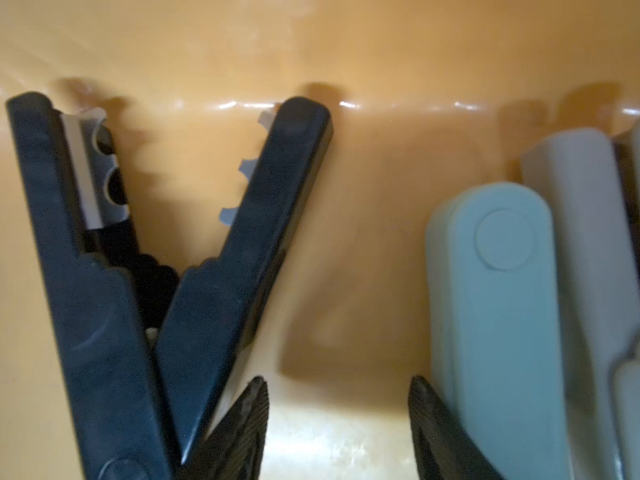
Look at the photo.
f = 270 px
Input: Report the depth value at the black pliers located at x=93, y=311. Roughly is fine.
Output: Around 91mm
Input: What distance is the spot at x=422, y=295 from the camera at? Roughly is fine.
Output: Around 101mm
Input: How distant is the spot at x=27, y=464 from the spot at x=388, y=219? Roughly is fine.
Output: Around 185mm
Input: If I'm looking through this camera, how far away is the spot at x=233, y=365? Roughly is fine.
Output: Around 90mm
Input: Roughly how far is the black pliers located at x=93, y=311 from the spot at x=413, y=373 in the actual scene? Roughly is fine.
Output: Around 111mm
